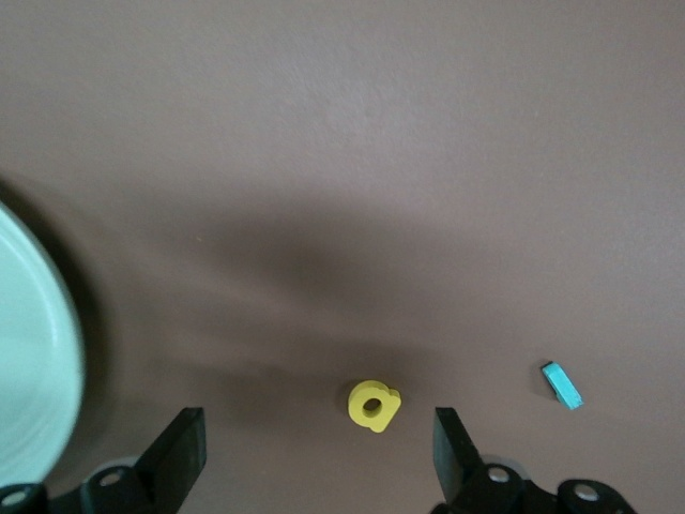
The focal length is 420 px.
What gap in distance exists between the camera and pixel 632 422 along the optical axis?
0.241m

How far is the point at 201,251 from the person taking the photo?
0.204 m

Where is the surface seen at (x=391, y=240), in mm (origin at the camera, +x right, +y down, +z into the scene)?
(23, -11, 209)

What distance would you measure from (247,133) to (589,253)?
0.604ft

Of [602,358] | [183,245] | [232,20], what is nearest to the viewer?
[232,20]

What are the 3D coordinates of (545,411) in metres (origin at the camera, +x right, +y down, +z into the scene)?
(0.114, 0.086, 0.236)

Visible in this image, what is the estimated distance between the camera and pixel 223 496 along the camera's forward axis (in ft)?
0.771

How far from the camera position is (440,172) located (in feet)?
0.667

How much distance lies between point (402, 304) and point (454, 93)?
0.106 m

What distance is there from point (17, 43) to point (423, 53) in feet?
0.588

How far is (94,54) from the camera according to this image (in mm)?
183

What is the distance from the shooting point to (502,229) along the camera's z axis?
8.32 inches

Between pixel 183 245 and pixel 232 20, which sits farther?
pixel 183 245

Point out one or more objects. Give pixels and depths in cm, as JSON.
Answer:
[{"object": "green plate", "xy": [32, 363], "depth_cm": 20.5}, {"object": "small teal letter", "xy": [562, 386], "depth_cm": 22.2}]

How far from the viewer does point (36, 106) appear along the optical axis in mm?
186

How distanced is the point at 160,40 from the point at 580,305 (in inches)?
9.69

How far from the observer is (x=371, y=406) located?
228 millimetres

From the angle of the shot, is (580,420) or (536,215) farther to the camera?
(580,420)
